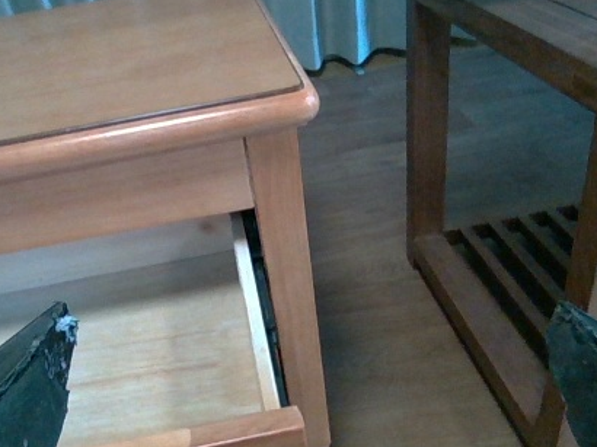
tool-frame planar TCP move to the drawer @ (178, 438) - left 4 cm, down 18 cm
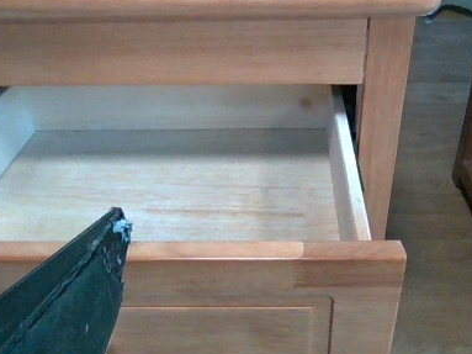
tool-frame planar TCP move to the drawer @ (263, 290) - left 2 cm, down 16 cm
